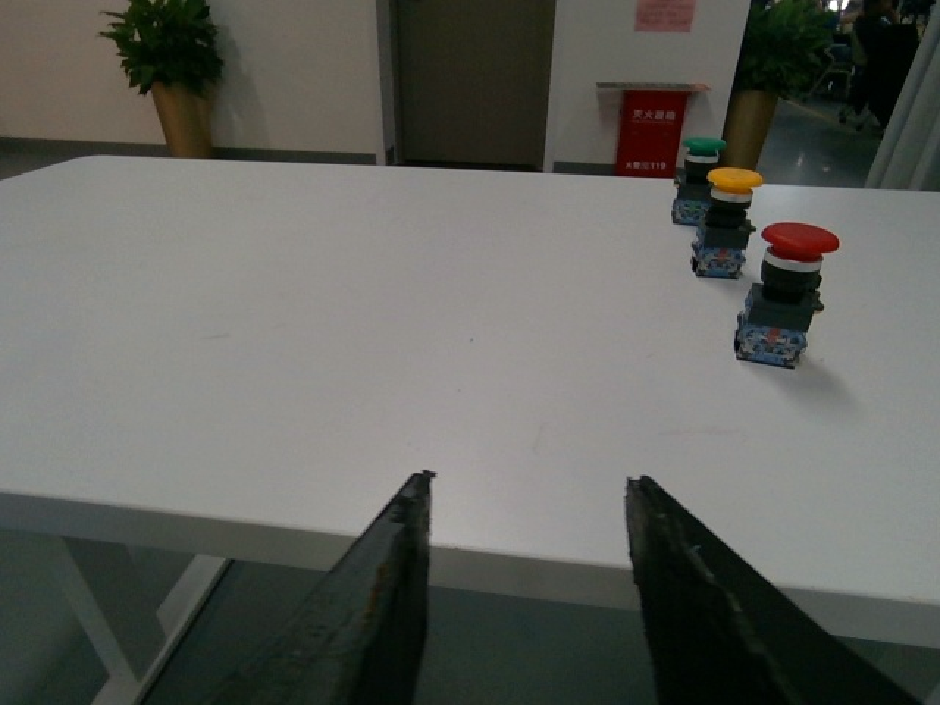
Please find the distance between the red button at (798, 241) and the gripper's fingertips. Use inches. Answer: Approximately 10.2 in
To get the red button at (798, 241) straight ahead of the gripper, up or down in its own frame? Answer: Down
